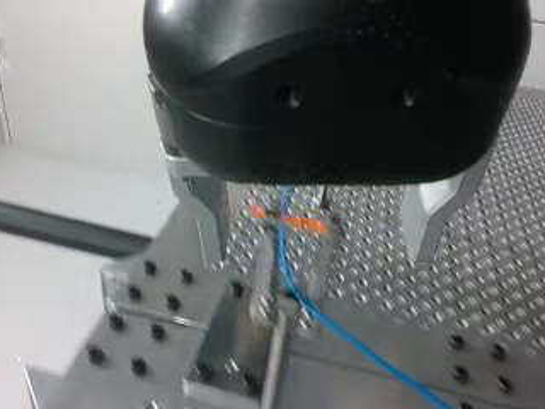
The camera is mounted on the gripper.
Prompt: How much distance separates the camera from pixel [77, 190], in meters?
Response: 1.687

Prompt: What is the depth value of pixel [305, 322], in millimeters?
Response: 387

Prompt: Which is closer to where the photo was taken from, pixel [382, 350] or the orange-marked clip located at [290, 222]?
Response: pixel [382, 350]

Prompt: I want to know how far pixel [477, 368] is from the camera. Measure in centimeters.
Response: 37.0

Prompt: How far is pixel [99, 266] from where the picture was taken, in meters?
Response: 1.424

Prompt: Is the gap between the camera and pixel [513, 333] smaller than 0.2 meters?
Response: no

